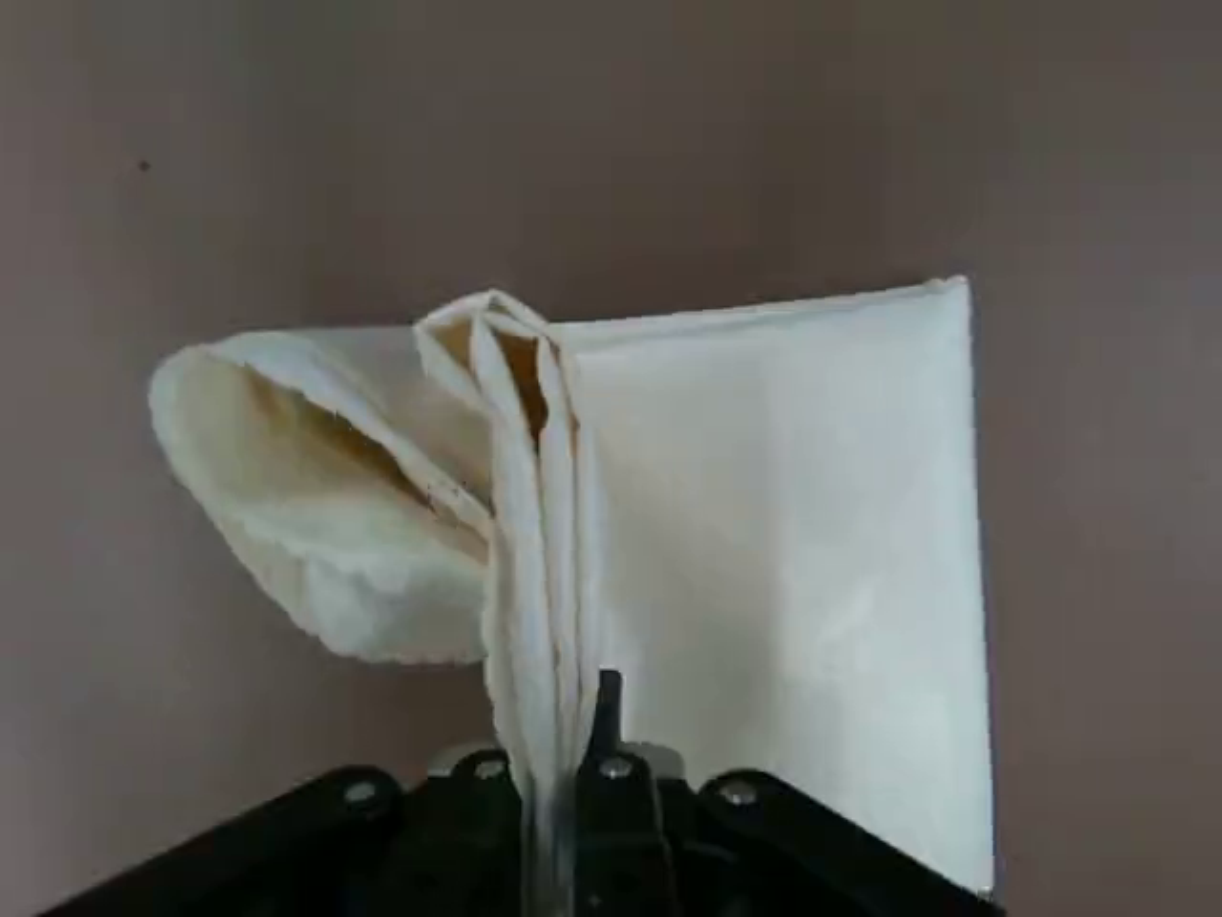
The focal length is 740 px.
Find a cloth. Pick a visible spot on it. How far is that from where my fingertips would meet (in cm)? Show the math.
Where the fingertips would meet: pixel (575, 709), depth ≈ 15.6 cm
Cloth: pixel (715, 505), depth ≈ 24.4 cm
Forward = object depth - fingertip depth = 24.4 - 15.6 = 8.8 cm
Right of the fingertips ≈ 4.1 cm
Down from the fingertips ≈ -3.9 cm
Straight-line distance = √(forward² + right² + down²) = √(8.8² + 4.1² + (-3.9)²) = 10.5 cm
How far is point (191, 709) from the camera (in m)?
0.295
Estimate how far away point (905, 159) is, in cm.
27.8
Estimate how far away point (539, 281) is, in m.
0.275
